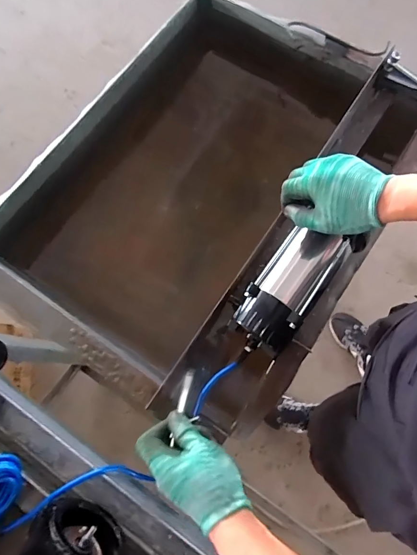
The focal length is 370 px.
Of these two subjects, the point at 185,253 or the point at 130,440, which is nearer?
the point at 185,253

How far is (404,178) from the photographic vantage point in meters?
0.41

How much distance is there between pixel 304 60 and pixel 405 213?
552mm

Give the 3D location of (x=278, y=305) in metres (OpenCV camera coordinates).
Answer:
(0.098, 0.037, 0.506)

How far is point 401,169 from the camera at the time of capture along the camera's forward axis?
0.64 meters

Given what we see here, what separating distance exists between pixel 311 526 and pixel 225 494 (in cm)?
100.6

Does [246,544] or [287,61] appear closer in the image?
[246,544]

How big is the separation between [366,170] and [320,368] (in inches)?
39.41

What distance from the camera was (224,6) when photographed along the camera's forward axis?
2.563ft

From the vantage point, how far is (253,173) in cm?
79.0

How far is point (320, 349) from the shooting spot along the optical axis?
130.7 cm

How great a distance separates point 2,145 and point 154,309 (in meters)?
1.35

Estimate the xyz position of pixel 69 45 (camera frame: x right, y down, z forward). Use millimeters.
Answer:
(-699, -1195, 1942)

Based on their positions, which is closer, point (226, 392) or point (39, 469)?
point (39, 469)

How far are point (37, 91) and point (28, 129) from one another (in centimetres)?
22.7

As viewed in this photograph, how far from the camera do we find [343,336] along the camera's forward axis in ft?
4.21

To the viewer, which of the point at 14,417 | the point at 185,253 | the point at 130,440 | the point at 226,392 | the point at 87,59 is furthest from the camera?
the point at 87,59

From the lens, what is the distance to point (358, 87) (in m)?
0.74

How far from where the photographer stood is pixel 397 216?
0.40 meters

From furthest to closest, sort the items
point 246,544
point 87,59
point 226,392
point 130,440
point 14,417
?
1. point 87,59
2. point 130,440
3. point 226,392
4. point 14,417
5. point 246,544

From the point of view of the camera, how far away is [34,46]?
1951mm

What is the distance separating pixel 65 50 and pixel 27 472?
2011mm

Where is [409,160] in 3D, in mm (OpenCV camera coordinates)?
(364, -213, 633)
